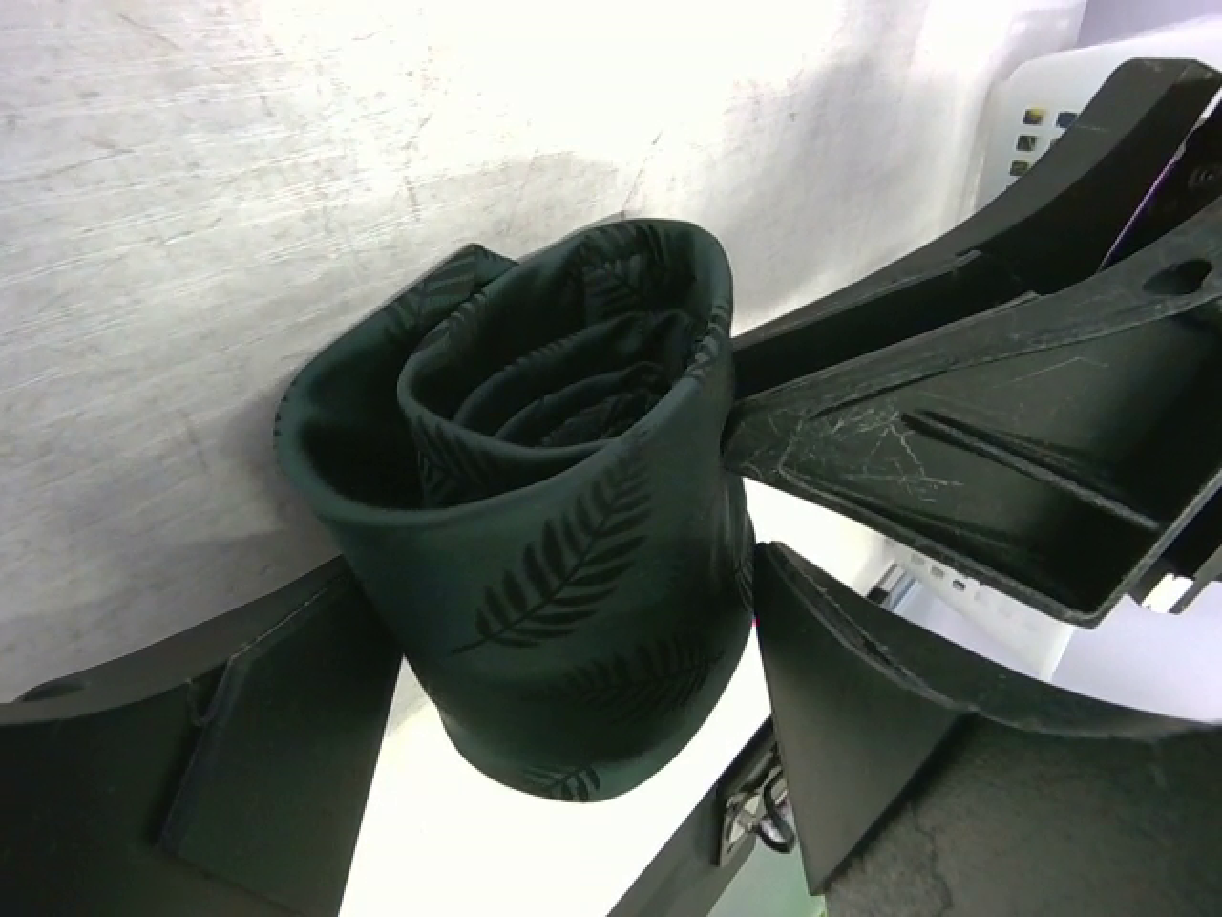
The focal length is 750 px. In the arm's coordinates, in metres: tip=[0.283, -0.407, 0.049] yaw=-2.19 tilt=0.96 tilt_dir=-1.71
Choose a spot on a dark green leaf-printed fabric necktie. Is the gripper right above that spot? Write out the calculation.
Dark green leaf-printed fabric necktie: at (503, 447)
Spot straight below the gripper: (581, 553)
Gap right in the picture ≈ -0.027 m
Gap up in the picture ≈ 0.037 m
Picture right, in the arm's axes = (cos(yaw), sin(yaw)) = (cos(-2.19), sin(-2.19)) = (-0.580, -0.814)
Picture up, in the arm's axes = (-sin(yaw), cos(yaw)) = (0.814, -0.580)
Move = gap right × picture right + gap up × picture up = -0.027 × (-0.580, -0.814) + 0.037 × (0.814, -0.580) = (0.046, 0.001) m
Target = tip + move = (0.283, -0.407) + (0.046, 0.001) = (0.329, -0.406) m
Length of the move = √(0.046² + 0.001²) = 0.046 m
Lined up (within 0.02 m)? 0.046 ≥ 0.02, so no
